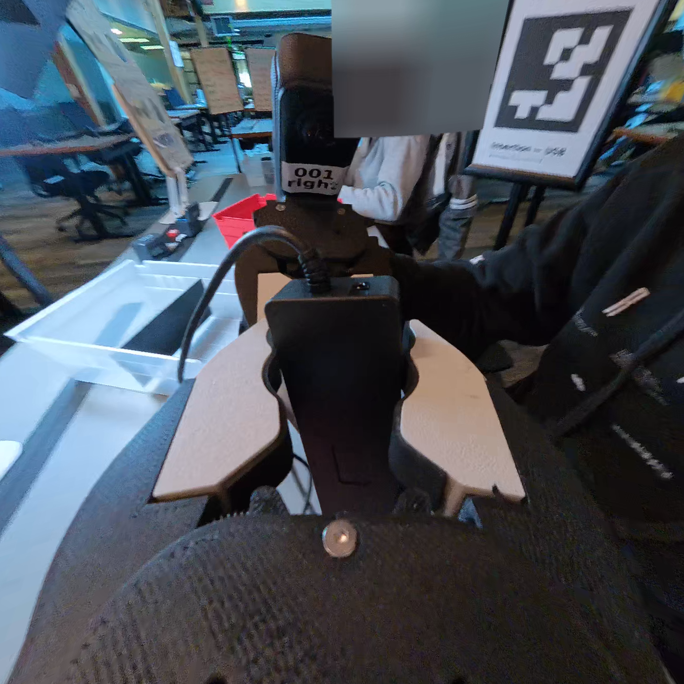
**What's the distance from my viewpoint to the black USB hub at (335, 373)? Answer in cm. Digits only.**
10.5

**How far off is the surface at (46, 509) from whoever took this picture? Answer in cm. Digits only.**
30.8

**Give me the depth of the surface at (273, 412). Answer in cm. Digits only.**
7.9

**Depth estimate for the surface at (86, 260), please. Answer in cm. Digits only.**
246.4

